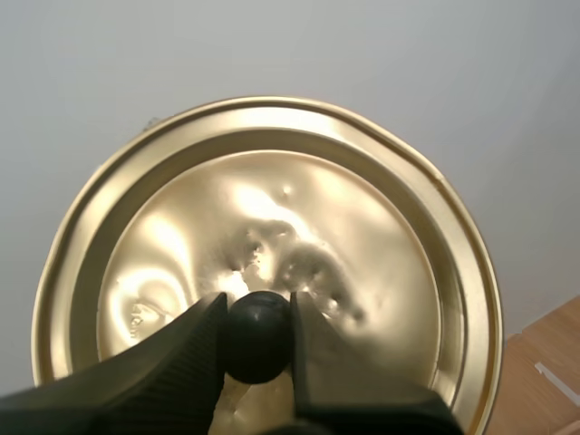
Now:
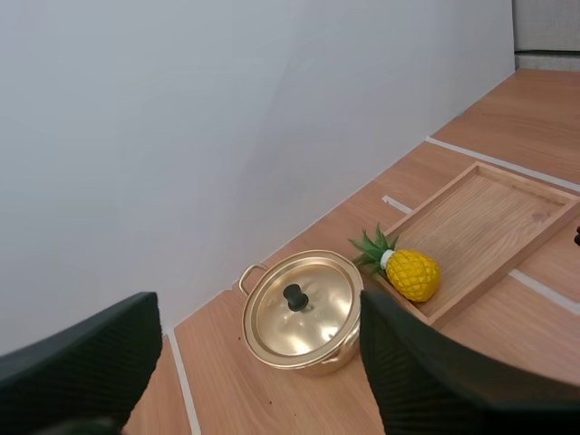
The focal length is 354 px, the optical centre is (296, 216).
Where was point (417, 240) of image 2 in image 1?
out of view
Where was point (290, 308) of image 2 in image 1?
out of view
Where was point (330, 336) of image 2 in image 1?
out of view
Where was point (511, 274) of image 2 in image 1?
out of view
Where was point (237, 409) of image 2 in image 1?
out of view
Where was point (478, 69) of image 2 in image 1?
out of view
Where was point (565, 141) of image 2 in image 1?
out of view
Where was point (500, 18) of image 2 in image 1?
out of view
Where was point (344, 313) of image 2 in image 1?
out of view
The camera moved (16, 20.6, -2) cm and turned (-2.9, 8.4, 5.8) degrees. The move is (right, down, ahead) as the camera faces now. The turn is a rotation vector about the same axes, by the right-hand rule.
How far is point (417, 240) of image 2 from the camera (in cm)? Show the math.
In image 1: out of view, so can't triangulate
Depth by eye ≈ 52.5 cm
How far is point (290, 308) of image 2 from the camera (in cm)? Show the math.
In image 1: out of view, so can't triangulate
Depth by eye ≈ 44.3 cm
